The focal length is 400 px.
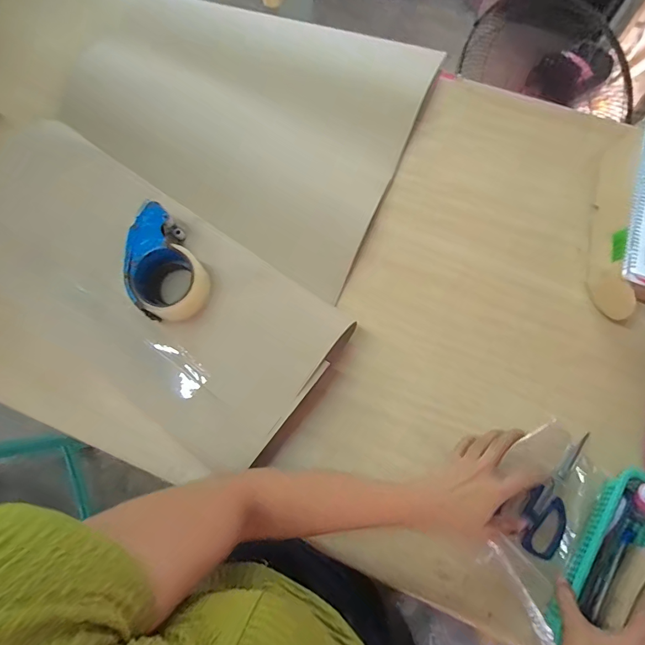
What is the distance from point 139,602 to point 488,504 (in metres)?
0.408

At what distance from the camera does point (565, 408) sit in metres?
0.585

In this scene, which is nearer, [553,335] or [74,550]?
[74,550]

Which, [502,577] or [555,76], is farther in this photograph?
[555,76]

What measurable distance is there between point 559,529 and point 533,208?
0.512 meters

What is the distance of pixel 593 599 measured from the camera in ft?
1.621

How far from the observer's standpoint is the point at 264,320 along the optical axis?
69.5cm

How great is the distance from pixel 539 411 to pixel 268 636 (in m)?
0.502

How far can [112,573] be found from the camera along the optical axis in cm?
20.7

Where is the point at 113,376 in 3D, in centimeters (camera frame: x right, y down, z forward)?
(-83.4, 21.7, 158.7)

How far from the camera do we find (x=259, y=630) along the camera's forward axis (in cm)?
23.0

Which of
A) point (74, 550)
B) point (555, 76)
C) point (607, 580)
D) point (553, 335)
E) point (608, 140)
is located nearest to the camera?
point (74, 550)

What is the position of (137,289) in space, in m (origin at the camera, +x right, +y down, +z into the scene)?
(-0.261, -0.047, 0.562)

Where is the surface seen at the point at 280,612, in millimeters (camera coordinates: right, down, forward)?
(-26, 181, 249)

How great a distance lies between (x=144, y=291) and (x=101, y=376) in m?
1.185

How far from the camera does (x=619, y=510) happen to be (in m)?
0.503

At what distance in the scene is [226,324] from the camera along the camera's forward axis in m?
0.667

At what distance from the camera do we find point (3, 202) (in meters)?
0.881

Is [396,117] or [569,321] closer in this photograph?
[569,321]

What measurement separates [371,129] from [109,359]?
4.434ft

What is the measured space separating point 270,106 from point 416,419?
0.546m

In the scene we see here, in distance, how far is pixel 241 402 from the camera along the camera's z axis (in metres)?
0.746

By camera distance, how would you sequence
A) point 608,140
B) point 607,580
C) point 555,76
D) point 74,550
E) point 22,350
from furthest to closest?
point 22,350, point 555,76, point 608,140, point 607,580, point 74,550
